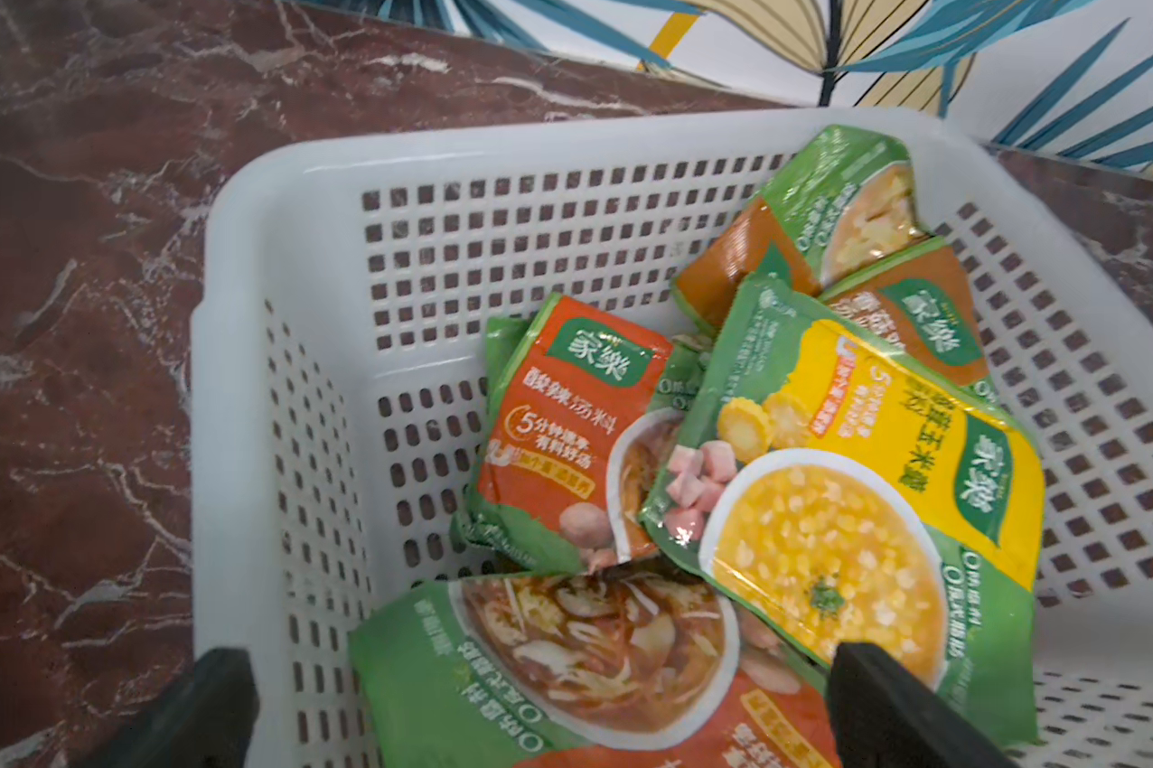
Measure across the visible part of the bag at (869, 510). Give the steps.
Real size: about 15.3 cm
Endpoints: (692, 409), (1033, 604)
Apparent size = sqrt((1033 - 692)^2 + (604 - 409)^2) = 393 px
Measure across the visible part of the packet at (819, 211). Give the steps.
Real size: about 12.2 cm
Endpoints: (673, 289), (910, 164)
Apparent size = sqrt((910 - 673)^2 + (289 - 164)^2) = 268 px
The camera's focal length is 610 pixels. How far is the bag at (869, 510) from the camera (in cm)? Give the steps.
Distance from the camera = focal length * real size / apparent size = 610 * 15.3 / 393 = 23.7 cm
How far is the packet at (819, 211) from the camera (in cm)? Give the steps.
Distance from the camera = focal length * real size / apparent size = 610 * 12.2 / 268 = 27.8 cm
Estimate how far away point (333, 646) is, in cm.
17.8
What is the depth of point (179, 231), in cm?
31.4
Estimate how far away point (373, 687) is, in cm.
16.5
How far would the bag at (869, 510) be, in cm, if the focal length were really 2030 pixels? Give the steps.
Distance from the camera = focal length * real size / apparent size = 2030 * 15.3 / 393 = 79.0 cm
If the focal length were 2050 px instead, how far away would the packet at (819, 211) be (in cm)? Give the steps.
Distance from the camera = focal length * real size / apparent size = 2050 * 12.2 / 268 = 93.3 cm
